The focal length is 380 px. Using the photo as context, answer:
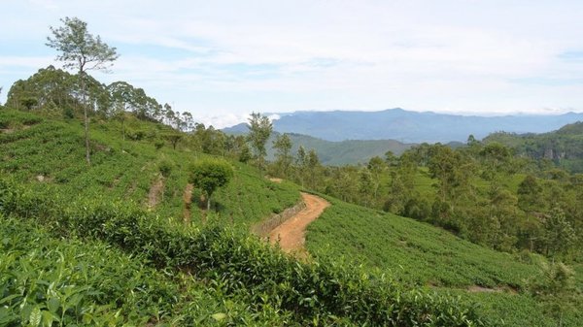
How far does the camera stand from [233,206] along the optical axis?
27.6 metres

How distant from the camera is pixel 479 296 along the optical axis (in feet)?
73.1

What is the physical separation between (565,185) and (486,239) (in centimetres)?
4542

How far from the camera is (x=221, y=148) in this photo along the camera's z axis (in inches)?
2376

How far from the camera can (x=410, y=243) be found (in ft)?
103

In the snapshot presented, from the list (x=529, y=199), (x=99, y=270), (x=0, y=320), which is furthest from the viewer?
(x=529, y=199)

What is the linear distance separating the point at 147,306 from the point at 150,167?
27660 millimetres

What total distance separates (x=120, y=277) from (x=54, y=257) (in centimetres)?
90

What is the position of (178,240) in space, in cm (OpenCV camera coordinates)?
(-259, 176, 860)

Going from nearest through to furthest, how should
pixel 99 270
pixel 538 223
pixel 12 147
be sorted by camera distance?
pixel 99 270 → pixel 12 147 → pixel 538 223

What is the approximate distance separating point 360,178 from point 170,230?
46844 mm

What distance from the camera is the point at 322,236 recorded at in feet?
84.6

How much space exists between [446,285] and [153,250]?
21268mm

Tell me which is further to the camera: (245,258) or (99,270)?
(245,258)

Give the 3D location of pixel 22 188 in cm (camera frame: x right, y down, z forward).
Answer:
(-771, 73, 1080)

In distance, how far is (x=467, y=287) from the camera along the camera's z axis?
2488 centimetres

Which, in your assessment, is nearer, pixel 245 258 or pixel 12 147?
pixel 245 258

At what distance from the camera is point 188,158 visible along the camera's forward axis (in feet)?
133

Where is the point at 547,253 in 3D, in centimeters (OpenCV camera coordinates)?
(3129, 1104, 4597)

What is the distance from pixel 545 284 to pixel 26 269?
20.5 meters

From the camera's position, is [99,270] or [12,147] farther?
[12,147]

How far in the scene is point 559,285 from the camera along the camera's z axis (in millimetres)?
16688

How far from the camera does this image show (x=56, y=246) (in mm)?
6051
